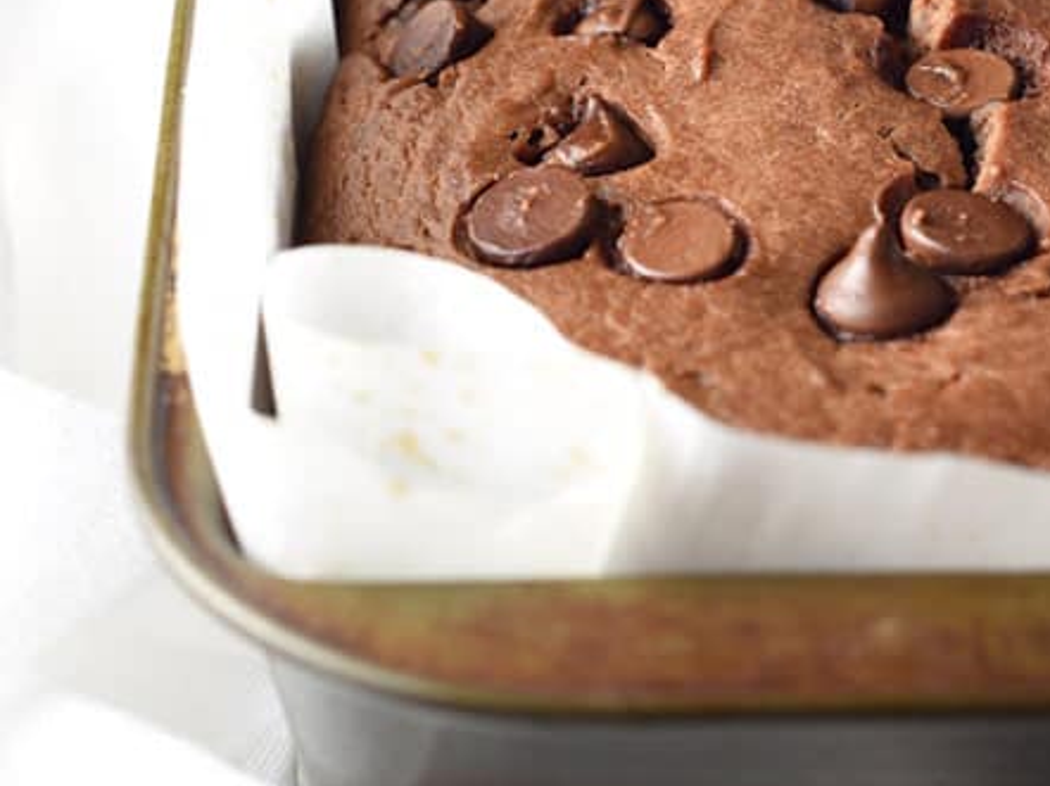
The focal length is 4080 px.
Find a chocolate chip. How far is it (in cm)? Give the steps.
Position in the image: (880, 290)
Edge pixels: (816, 290), (953, 293)
Span in the image = sqrt((953 - 816)^2 + (293 - 290)^2) = 137 px
Actual span: about 1.0 cm
Distance from the camera = focal length * actual span / span in the image = 4080 * 1.0 / 137 = 29.8 cm
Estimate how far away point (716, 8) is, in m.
0.323
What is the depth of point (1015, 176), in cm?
30.8
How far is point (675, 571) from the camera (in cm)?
27.5
